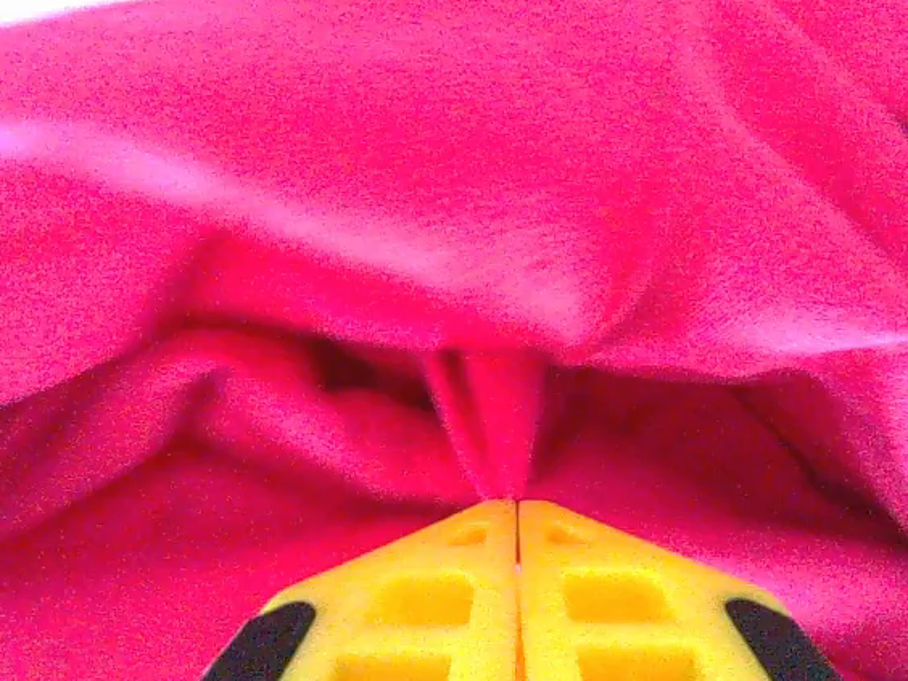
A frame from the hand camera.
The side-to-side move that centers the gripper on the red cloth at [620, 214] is 1.7 cm right.
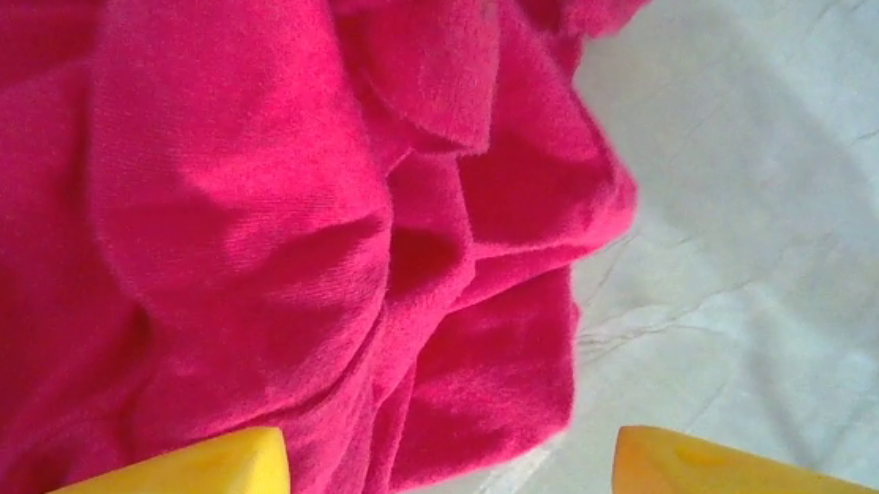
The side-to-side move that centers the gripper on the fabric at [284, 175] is 2.5 cm left.
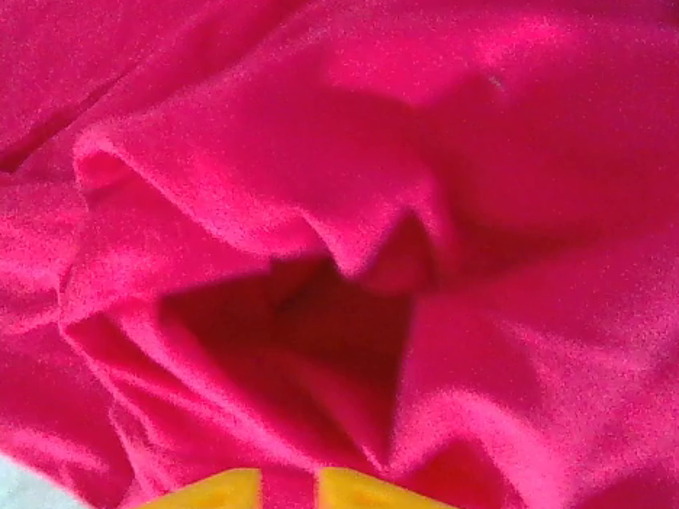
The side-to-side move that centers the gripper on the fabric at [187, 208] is 2.0 cm left.
